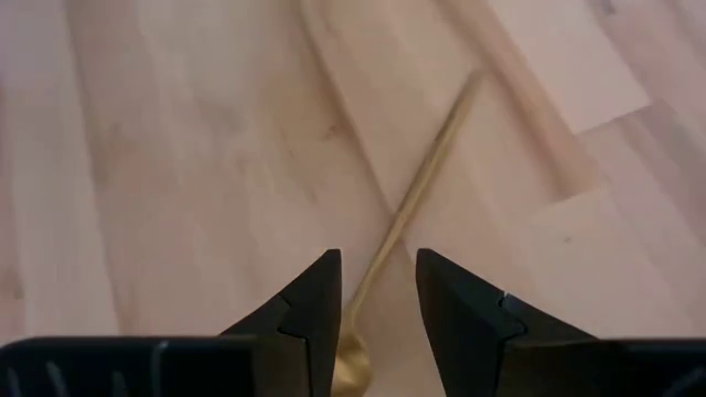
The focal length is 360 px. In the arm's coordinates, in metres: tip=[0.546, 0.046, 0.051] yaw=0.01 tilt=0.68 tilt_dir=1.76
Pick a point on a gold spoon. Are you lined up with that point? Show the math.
Gold spoon: at (351, 373)
Where the gripper would land if lowered straight down: (392, 277)
Gap right in the picture ~ -0.017 m
Gap up in the picture ~ -0.038 m
Picture right, in the arm's axes = (cos(yaw), sin(yaw)) = (cos(0.01), sin(0.01)) = (1.000, 0.010)
Picture up, in the arm's axes = (-sin(yaw), cos(yaw)) = (-0.010, 1.000)
Move = gap right * picture right + gap up * picture up = -0.017 * (1.000, 0.010) + (-0.038) * (-0.010, 1.000) = (-0.017, -0.038) m
Goal = tip + move = (0.546, 0.046) + (-0.017, -0.038) = (0.529, 0.008) m
Distance to move = sqrt((-0.017)**2 + (-0.038)**2) = 0.042 m
Lined up (within 0.02 m)? 0.042 >= 0.02, so no
